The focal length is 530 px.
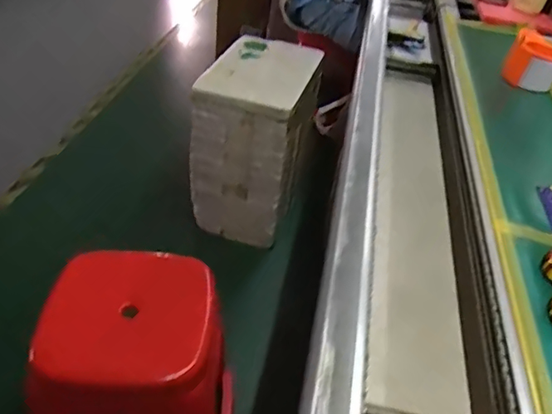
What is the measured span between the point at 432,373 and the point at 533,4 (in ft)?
3.428

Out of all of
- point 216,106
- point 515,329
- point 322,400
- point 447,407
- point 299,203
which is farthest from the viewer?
point 299,203

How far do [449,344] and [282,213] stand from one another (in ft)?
3.306

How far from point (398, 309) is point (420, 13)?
3.961 feet

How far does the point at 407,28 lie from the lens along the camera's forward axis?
1497 millimetres

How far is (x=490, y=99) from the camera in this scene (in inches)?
41.61

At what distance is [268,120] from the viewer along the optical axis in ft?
4.478

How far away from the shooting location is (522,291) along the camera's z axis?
0.547 meters

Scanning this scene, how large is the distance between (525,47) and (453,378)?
645 mm

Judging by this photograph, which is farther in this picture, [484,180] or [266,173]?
[266,173]

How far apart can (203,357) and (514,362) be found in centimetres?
47.5

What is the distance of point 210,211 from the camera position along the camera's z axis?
5.218ft

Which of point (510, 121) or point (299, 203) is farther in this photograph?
point (299, 203)

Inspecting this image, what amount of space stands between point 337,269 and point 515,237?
0.760 ft

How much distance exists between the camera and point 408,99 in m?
1.259

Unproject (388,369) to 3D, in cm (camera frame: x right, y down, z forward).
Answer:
(12.7, 18.4, 60.4)

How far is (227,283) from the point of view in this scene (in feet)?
5.213

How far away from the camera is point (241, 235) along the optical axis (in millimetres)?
1602

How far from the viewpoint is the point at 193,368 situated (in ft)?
2.672

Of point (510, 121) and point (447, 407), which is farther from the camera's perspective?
point (510, 121)

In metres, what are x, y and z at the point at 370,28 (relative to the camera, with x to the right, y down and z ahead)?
(0.188, -0.355, 1.045)

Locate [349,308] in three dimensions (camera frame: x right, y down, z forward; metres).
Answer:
(0.071, 0.098, 0.517)

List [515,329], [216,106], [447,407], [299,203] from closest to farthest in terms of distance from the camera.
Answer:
1. [515,329]
2. [447,407]
3. [216,106]
4. [299,203]
